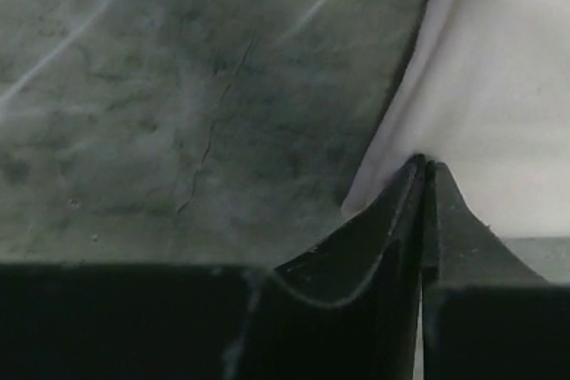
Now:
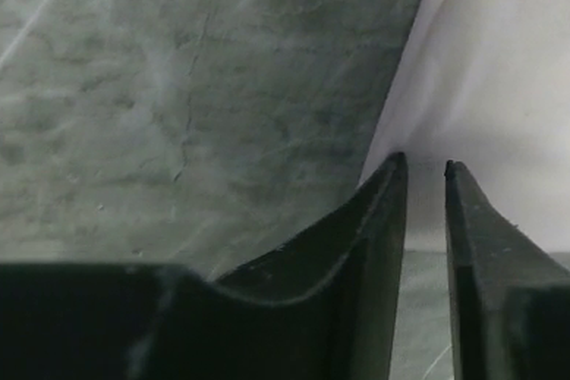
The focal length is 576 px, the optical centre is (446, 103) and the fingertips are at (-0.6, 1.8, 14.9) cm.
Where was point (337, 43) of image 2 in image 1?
[361, 83]
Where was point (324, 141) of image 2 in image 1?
[330, 181]
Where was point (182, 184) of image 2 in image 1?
[184, 216]
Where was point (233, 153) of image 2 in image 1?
[242, 187]
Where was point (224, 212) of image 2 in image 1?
[220, 249]
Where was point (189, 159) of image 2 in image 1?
[198, 190]
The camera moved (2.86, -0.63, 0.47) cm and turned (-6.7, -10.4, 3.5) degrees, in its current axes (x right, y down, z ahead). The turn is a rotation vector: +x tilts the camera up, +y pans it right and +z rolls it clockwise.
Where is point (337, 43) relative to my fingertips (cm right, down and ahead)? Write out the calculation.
Match in image 1: (361, 83)
Lens distortion: small
Corrected for the turn = (361, 83) rotated by (6.7, 10.4, -3.5) degrees = (463, 17)
Parallax in x = 463 - 337 = 126 px
Pixels from centre = 463 - 446 = 17 px
Depth = (focal length · move right - pixels from centre · move ahead) / parallax = (576 · 2.86 - 17 · 0.47) / 126 = (1647.36 - 7.99) / 126 = 1639.37 / 126 = 13.0 cm
Right of the camera = (x - centre x) · depth / focal length = (337 - 446) · 13.0 / 576 = -2.5 cm
Down from the camera = (y - centre y) · depth / focal length = (43 - 103) · 13.0 / 576 = -1.4 cm
From the fingertips = (right, down, depth) - fingertips = (-2.5, -1.4, 13.0) - (-0.6, 1.8, 14.9) = (-1.9, -3.2, -1.9) cm
If I closed now, would that point be between the fingertips? no
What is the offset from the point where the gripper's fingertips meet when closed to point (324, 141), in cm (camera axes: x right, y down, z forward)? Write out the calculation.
Match in image 1: (330, 181)
Lens distortion: small
Corrected for the turn = (330, 181) rotated by (6.7, 10.4, -3.5) degrees = (439, 116)
Parallax in x = 439 - 324 = 115 px
Pixels from centre = 439 - 446 = -7 px
Depth = (focal length · move right - pixels from centre · move ahead) / parallax = (576 · 2.86 - (-7) · 0.47) / 115 = (1647.36 - (-3.29)) / 115 = 1650.65 / 115 = 14.4 cm
Right of the camera = (x - centre x) · depth / focal length = (324 - 446) · 14.4 / 576 = -3.0 cm
Down from the camera = (y - centre y) · depth / focal length = (141 - 103) · 14.4 / 576 = 1.0 cm
From the fingertips = (right, down, depth) - fingertips = (-3.0, 1.0, 14.4) - (-0.6, 1.8, 14.9) = (-2.4, -0.8, -0.5) cm
If I closed now, would that point be between the fingertips? maybe
